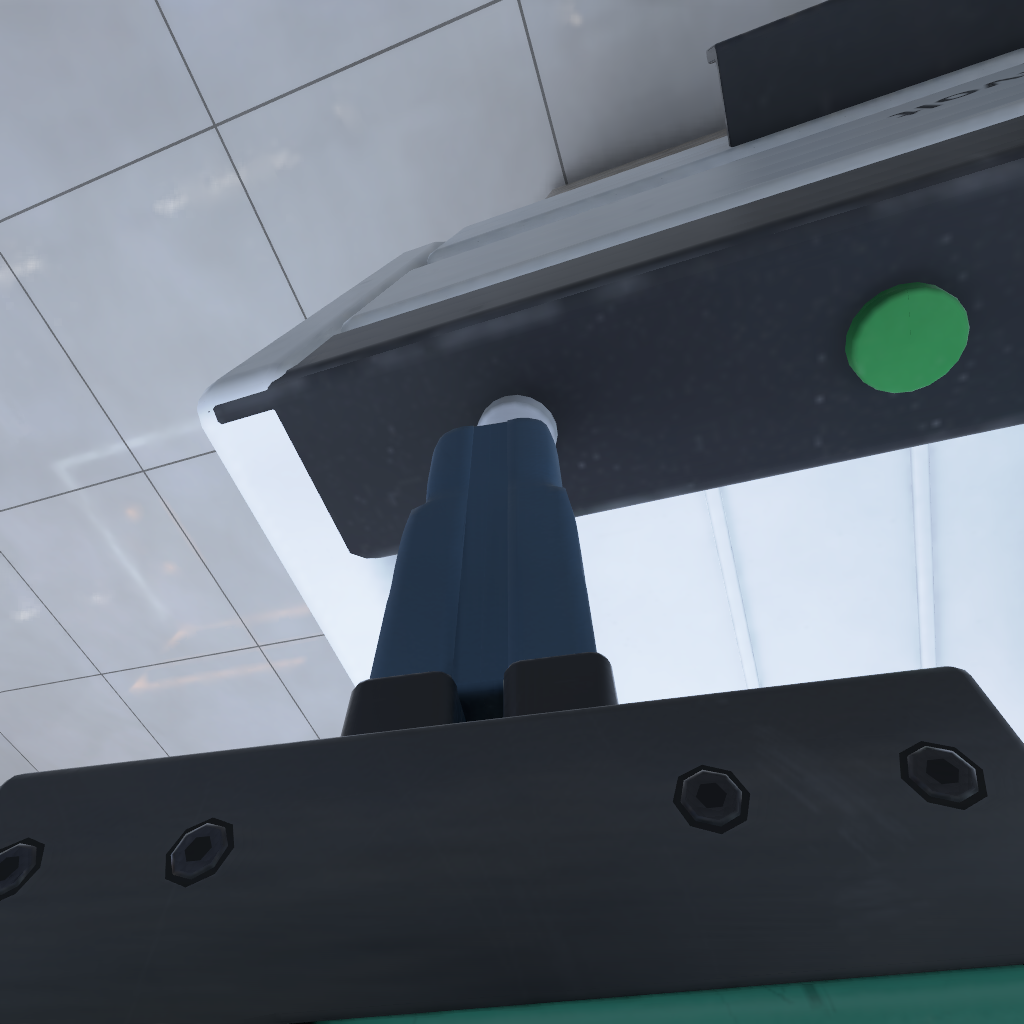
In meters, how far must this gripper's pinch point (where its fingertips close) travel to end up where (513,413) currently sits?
0.013

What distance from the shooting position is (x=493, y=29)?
1121 millimetres

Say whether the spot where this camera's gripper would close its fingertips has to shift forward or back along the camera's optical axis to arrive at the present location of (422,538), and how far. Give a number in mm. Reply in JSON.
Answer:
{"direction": "back", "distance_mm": 33}

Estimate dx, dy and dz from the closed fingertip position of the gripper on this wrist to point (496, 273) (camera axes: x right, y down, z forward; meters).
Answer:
(-0.001, -0.046, 0.031)

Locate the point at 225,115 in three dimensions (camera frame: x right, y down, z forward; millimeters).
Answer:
(-534, -739, 1246)

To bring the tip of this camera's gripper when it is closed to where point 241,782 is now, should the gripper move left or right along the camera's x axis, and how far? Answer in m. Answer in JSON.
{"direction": "left", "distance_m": 0.018}

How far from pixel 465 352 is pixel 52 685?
8.635 ft

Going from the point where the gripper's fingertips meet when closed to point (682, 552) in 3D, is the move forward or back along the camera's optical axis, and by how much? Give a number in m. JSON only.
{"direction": "forward", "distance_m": 0.058}

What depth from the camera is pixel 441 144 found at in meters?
1.221

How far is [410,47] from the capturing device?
45.30 inches

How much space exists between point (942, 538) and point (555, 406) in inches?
4.26

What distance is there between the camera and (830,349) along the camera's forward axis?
118 mm

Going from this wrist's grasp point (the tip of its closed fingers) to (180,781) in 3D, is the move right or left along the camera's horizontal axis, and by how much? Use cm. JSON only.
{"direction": "left", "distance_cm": 2.3}

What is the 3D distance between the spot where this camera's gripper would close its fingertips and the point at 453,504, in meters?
0.029

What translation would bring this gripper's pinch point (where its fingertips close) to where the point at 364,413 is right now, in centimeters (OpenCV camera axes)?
(-2.8, -1.2, 1.6)

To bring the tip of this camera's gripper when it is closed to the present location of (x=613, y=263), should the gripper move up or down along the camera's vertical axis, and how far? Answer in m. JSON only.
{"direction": "up", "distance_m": 0.038}

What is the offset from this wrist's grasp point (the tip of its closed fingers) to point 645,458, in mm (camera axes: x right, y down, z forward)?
(29, -2, 12)

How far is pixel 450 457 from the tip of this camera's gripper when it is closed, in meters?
0.017

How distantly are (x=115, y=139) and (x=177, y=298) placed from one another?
0.996 feet

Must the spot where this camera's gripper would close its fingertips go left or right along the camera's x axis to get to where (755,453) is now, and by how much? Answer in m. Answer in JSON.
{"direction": "right", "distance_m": 0.049}
